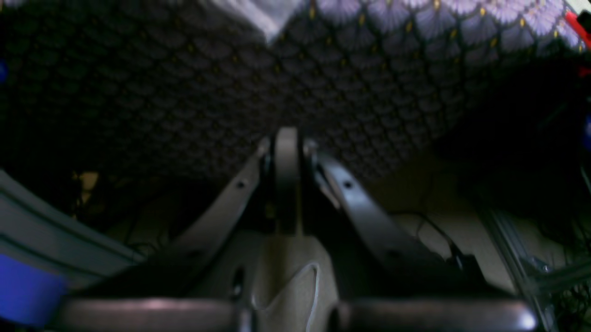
> Work out how far the spot at pixel (446, 40) is from the camera's viewpoint. Measure in cm. Digits only.
21.1
> Work out how far the spot at pixel (436, 44) is from the camera's viewpoint. Measure in cm. Digits only.
21.4
> Work out how far the spot at pixel (390, 15) is from the camera's viewpoint. Measure in cm. Digits only.
19.3
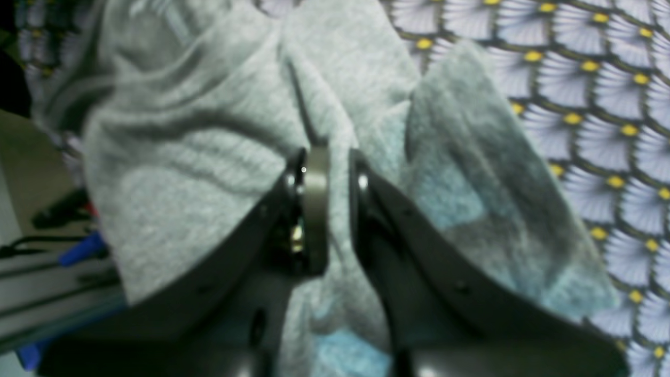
> Work out how far the spot at pixel (518, 312) is from the camera's viewpoint. Measure in cm. Digits only.
5.2
> Work out how far the spot at pixel (283, 60) is from the camera's viewpoint. Measure in cm. Digits only.
14.1
> Work out how far the spot at pixel (313, 40) is from the camera's viewpoint. Measure in cm. Digits only.
14.9
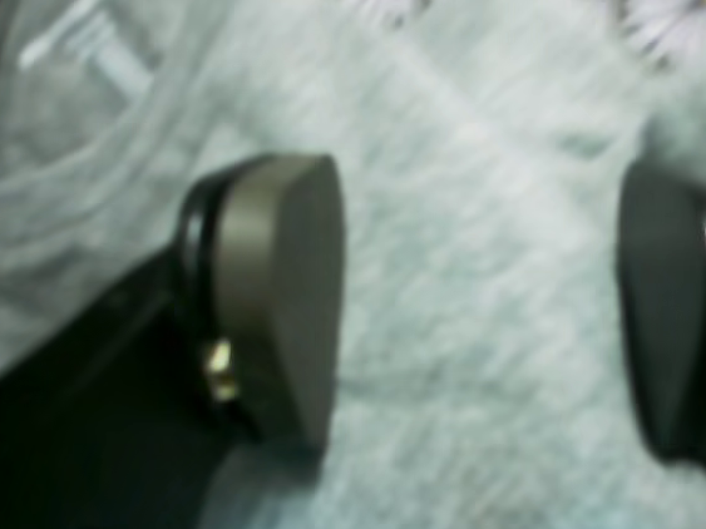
> Work out how far the spot at pixel (252, 307) is from the camera's viewpoint. Measure in cm. Digits only.
9.1
> Work out how far the spot at pixel (423, 439) is from the camera's viewpoint. Measure in cm. Digits only.
13.1
> Work out how far the spot at pixel (246, 281) is from the camera's viewpoint. Measure in cm. Digits only.
9.1
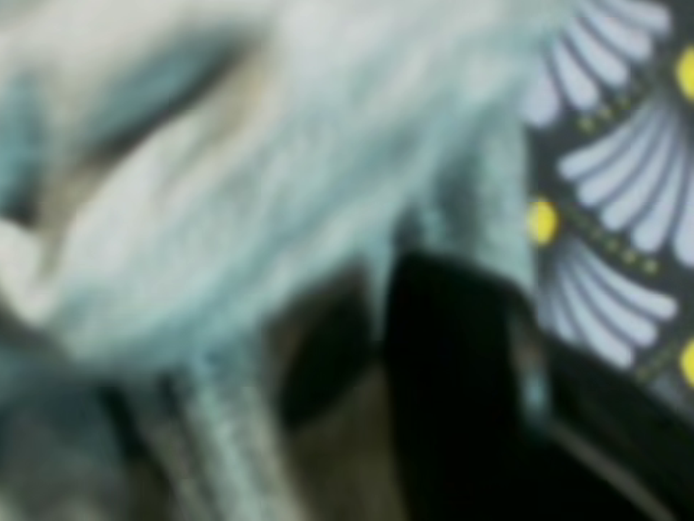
> Work out how far the spot at pixel (621, 0) is from the camera's viewpoint. Measure in cm. Digits only.
13.0
> Work out how far the spot at pixel (572, 58) is from the camera's viewpoint. Measure in cm. Digits only.
13.1
> Work out how far the spot at pixel (675, 111) is from the camera's viewpoint. Measure in cm. Digits only.
13.0
